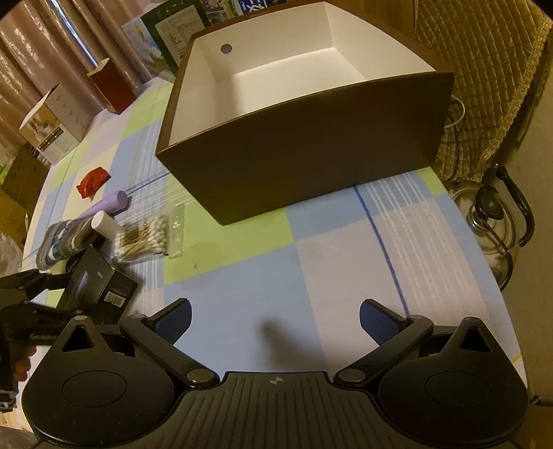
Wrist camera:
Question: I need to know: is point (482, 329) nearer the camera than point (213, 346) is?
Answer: Yes.

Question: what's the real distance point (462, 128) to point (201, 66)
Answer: About 65.8cm.

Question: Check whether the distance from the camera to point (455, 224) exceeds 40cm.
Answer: No.

